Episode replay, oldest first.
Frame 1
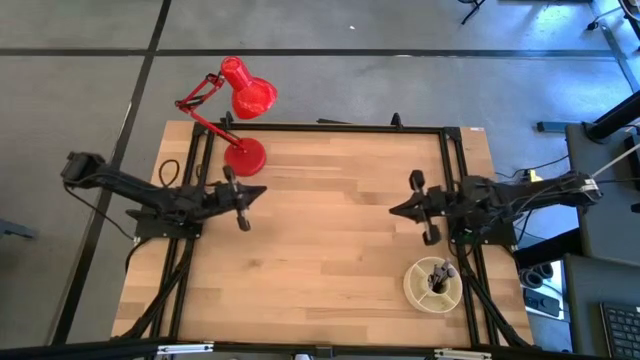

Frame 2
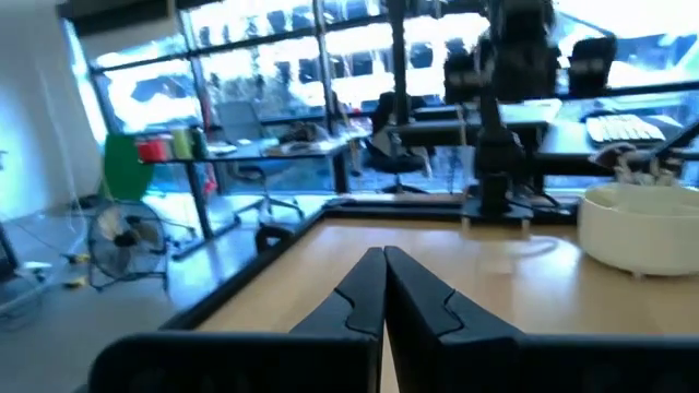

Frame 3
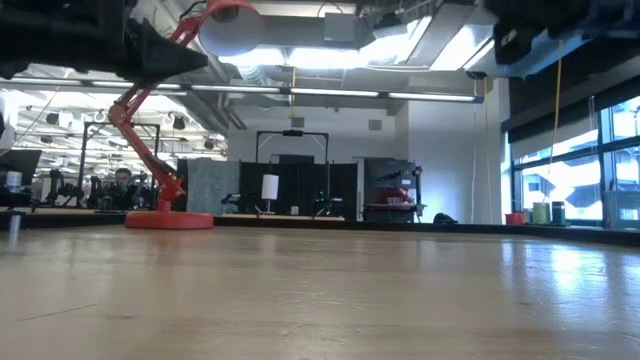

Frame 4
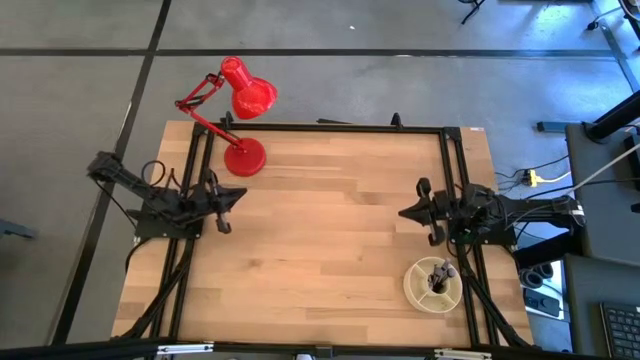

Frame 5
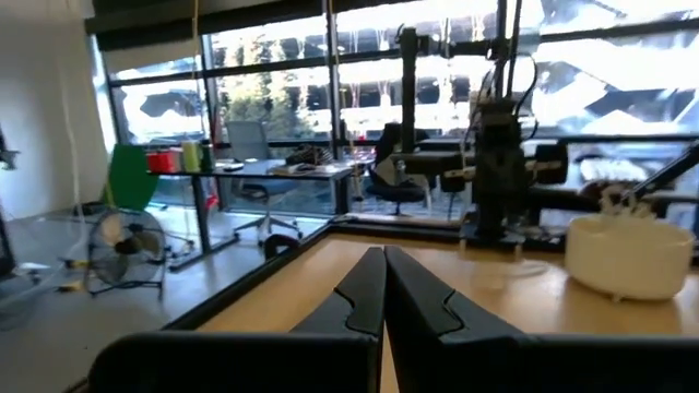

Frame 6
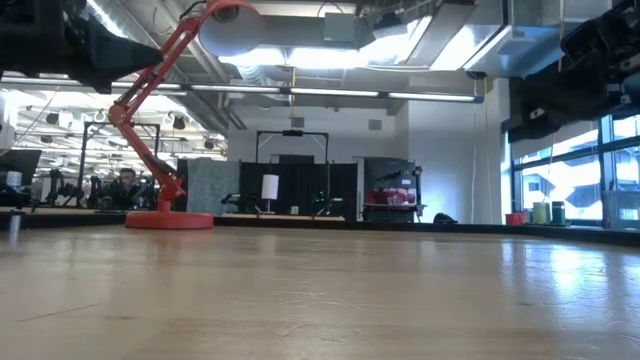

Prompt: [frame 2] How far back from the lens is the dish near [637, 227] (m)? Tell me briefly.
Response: About 0.43 meters from the camera.

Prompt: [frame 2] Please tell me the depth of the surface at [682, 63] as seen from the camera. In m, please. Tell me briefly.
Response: Depth: 2.52 meters.

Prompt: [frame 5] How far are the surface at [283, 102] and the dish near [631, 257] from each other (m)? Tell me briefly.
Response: Close to 3.52 meters.

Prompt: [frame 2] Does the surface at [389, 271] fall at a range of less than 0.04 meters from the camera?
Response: No.

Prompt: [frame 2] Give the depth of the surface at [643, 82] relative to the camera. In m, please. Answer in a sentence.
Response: It's roughly 2.62 meters from the lens.

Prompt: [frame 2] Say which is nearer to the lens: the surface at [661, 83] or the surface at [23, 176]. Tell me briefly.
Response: the surface at [661, 83]

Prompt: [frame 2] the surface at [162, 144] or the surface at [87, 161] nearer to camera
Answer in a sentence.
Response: The surface at [162, 144] sits closer.

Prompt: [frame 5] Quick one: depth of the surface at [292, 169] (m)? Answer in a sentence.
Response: The surface at [292, 169] sits about 2.39 meters away.

